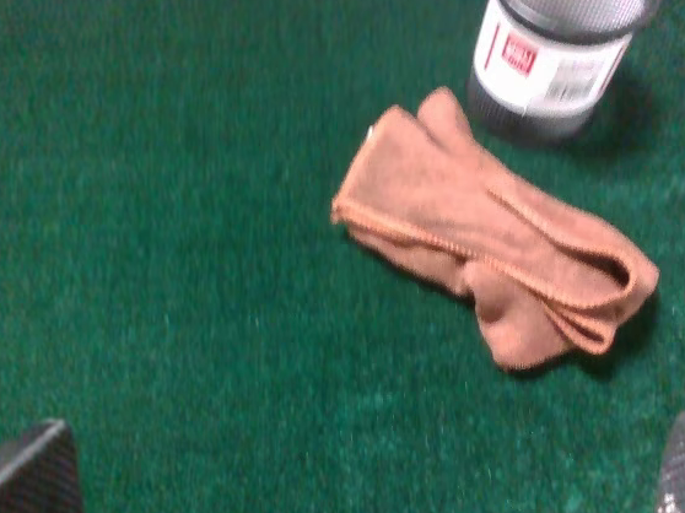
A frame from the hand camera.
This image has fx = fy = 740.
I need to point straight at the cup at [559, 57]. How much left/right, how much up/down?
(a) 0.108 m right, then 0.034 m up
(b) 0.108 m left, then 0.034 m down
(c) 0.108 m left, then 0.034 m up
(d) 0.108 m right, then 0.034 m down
(a)
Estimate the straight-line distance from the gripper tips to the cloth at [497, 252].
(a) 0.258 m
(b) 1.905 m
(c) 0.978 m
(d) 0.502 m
(a)
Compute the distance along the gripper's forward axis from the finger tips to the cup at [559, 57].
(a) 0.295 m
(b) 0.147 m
(a)
